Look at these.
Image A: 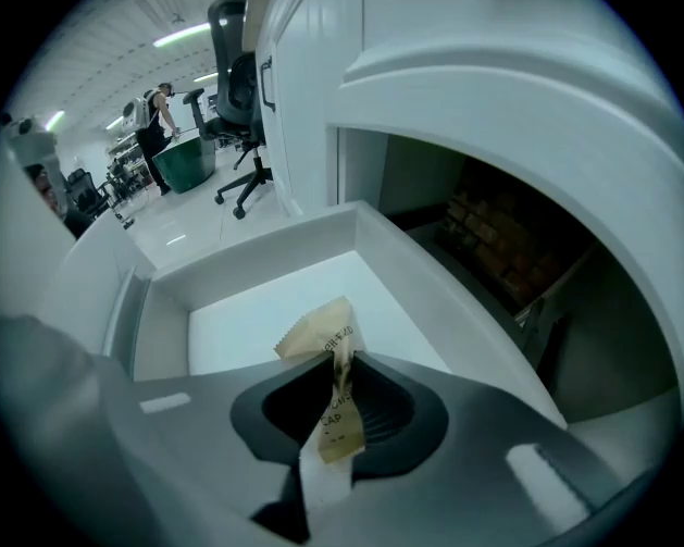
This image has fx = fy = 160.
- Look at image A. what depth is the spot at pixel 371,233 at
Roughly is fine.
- Approximately 0.16 m.
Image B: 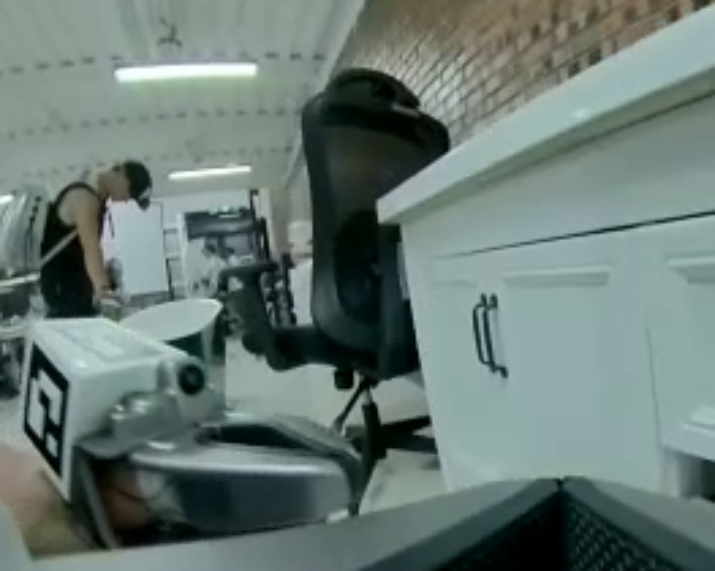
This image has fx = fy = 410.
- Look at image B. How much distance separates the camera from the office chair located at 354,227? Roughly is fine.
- The camera is 1.08 m from the office chair located at 354,227.
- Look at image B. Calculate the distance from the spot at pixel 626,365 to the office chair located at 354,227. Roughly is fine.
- Around 0.82 m.
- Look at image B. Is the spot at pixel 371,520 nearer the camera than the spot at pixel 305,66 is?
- yes
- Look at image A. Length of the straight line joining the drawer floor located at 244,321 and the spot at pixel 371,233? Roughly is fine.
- Estimated: 0.15 m.
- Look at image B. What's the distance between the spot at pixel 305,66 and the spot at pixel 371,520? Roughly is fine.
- approx 4.46 m
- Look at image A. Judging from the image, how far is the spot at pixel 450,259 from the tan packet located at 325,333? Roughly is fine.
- About 0.36 m apart.
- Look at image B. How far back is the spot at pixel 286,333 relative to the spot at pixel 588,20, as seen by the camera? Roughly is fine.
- About 0.42 m.
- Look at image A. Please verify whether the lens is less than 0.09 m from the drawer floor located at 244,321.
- no
